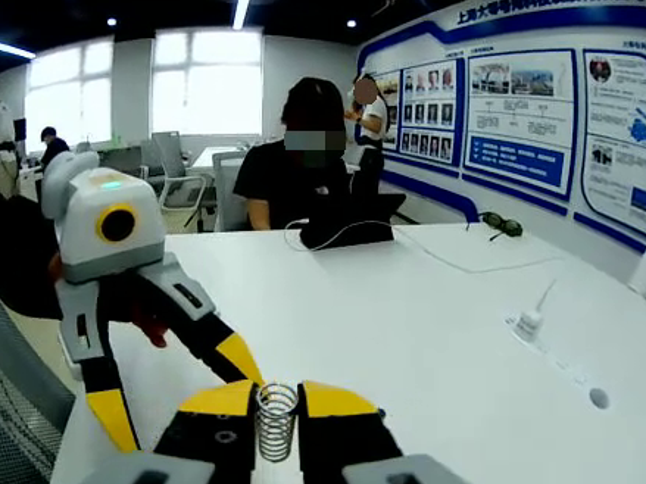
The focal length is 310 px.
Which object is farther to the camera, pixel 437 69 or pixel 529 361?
pixel 437 69

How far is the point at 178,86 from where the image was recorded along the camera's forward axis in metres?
3.823

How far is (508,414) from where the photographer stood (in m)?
0.256

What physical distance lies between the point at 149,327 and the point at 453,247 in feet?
2.287

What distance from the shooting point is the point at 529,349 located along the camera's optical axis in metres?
0.359

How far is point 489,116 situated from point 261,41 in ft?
11.591

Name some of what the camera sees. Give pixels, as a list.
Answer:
- spring (275, 418)

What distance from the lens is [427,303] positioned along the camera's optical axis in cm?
47.6

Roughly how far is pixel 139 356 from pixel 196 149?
14.941 ft

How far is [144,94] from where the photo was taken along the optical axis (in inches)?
145.10

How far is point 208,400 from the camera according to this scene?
0.258ft

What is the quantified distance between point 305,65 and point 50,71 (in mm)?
4229

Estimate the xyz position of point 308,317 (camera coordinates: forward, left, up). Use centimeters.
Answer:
(42.2, 1.9, -10.4)

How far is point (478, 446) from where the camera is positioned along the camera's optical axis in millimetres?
221

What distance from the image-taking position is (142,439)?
196 mm

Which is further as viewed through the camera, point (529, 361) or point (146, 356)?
point (529, 361)

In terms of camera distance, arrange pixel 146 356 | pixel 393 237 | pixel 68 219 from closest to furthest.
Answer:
pixel 68 219 < pixel 146 356 < pixel 393 237

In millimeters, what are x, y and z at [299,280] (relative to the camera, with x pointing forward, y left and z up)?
(523, 39, -65)
